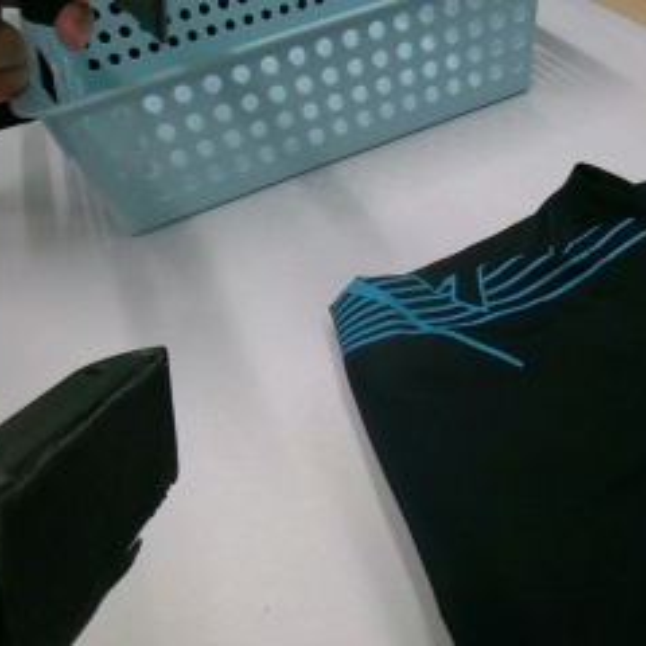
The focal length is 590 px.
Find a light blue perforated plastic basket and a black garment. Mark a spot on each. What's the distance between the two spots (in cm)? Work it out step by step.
Light blue perforated plastic basket: at (283, 84), depth: about 30.6 cm
Black garment: at (558, 356), depth: about 22.1 cm
Gap across the image: about 18.3 cm
Depth gap = 30.6 - 22.1 = 8.5 cm
Total distance = sqrt(gap across the image^2 + depth gap^2) = sqrt(18.3^2 + 8.5^2) = 20.2 cm
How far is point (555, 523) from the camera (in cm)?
17.7
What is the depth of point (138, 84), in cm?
27.4
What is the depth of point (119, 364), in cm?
7.2
